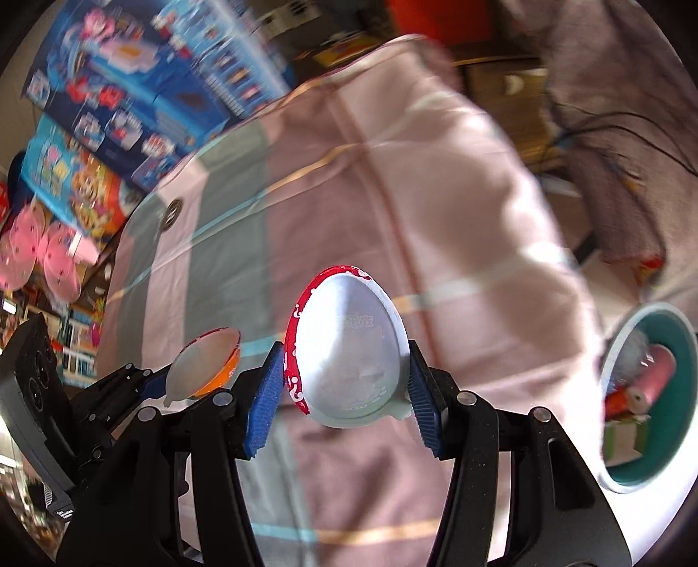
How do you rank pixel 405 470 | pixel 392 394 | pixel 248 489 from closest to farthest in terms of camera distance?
pixel 392 394
pixel 405 470
pixel 248 489

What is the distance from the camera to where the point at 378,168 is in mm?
266

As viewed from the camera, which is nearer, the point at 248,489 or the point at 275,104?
the point at 248,489

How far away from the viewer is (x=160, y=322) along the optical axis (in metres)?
0.347

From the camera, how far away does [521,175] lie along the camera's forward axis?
0.180m

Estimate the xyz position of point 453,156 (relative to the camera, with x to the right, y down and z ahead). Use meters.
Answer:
(0.097, -0.112, 0.208)

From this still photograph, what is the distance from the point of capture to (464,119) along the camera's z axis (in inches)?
8.18

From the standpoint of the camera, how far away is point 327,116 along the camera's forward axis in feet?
1.106

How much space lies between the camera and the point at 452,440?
0.204 ft

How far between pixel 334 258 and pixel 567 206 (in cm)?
75.0

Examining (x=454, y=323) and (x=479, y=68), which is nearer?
(x=454, y=323)

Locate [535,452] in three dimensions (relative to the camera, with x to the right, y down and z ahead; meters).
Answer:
(0.051, 0.046, 0.047)

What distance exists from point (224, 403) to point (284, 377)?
0.129ft

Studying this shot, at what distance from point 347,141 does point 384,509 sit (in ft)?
1.303

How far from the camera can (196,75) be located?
0.934 feet

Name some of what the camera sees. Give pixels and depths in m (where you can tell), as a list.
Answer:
- teal bin (650, 401)
- striped pink-and-grey cloth (349, 183): 0.292 m

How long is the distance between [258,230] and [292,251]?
69 millimetres

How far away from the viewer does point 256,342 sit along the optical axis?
0.266 meters
